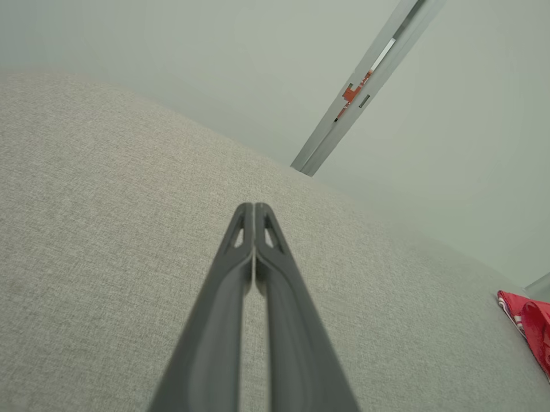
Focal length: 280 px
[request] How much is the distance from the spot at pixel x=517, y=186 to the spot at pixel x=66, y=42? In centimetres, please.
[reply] 127.1
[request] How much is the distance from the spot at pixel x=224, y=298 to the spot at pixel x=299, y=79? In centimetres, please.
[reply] 69.2
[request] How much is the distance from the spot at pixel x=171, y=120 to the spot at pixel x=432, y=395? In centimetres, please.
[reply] 43.2
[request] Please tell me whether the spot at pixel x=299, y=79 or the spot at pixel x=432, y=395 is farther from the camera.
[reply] spot at pixel x=299, y=79
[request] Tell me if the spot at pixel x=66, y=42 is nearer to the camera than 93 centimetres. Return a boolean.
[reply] true
